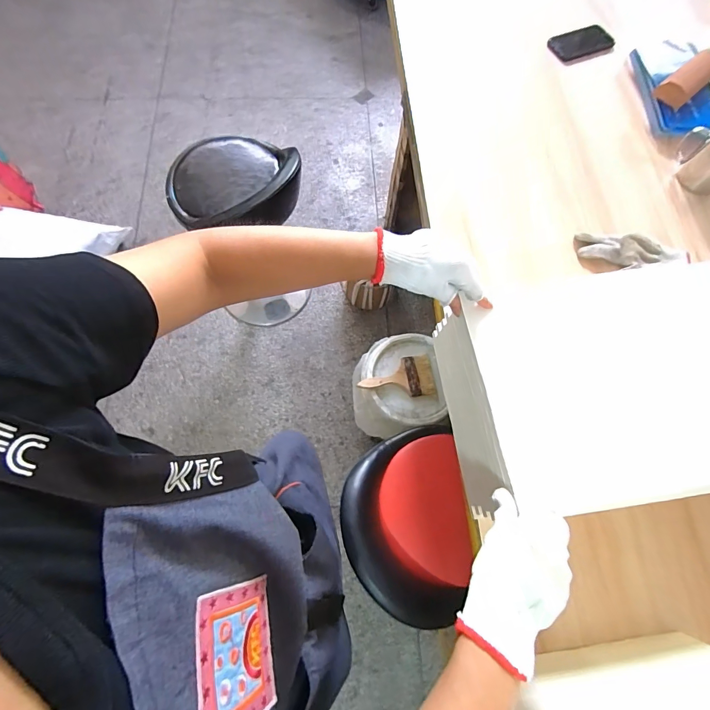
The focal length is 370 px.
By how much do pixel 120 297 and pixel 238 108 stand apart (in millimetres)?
1974

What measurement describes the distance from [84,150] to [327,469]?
5.946ft

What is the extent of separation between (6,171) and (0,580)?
73.84 inches

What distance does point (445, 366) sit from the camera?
0.57m

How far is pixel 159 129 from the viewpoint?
5.605 ft

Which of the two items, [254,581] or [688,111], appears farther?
[688,111]

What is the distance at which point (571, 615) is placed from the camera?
19.47 inches

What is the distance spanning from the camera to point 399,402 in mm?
928

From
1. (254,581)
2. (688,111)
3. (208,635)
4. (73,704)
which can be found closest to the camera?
(73,704)

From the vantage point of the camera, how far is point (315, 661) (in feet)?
1.28

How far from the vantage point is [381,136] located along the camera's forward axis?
5.836 feet

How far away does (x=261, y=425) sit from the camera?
4.439 ft

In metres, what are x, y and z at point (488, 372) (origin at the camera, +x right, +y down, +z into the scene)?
(0.160, 0.021, 0.443)

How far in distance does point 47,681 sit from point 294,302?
1.40 meters

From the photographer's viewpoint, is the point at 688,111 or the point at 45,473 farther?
the point at 688,111

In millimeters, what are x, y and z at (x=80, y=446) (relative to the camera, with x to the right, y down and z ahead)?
(-146, 49, 197)

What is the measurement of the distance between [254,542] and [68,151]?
7.213ft

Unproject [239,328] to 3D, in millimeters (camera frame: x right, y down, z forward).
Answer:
(-449, -103, 1443)

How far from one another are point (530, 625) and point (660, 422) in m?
0.29

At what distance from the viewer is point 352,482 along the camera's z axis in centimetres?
74.6

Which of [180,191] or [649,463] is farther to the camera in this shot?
[180,191]

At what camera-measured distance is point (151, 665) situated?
0.19m

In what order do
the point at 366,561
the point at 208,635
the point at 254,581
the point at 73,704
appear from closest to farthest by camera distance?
the point at 73,704, the point at 208,635, the point at 254,581, the point at 366,561
